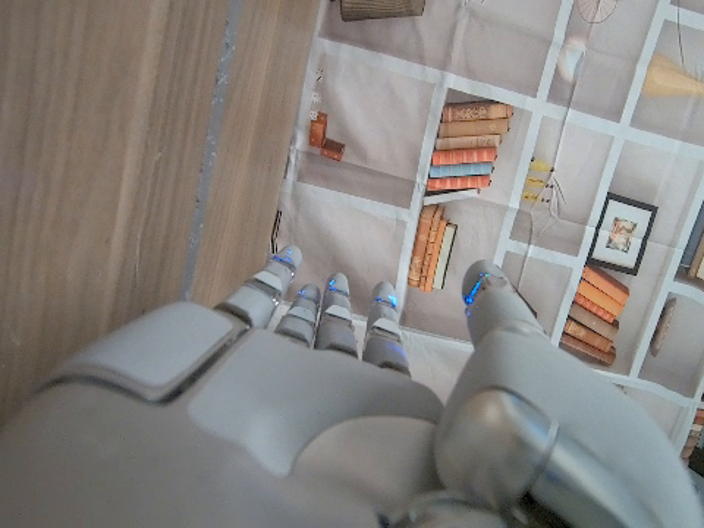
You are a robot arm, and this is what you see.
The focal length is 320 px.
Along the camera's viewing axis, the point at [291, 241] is 19.5 inches out.
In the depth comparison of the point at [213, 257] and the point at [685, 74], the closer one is the point at [213, 257].
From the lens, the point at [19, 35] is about 4.0 inches away.
